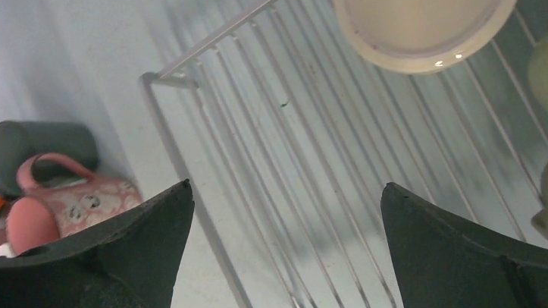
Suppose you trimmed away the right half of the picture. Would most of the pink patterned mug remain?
yes
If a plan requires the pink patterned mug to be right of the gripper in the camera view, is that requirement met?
no
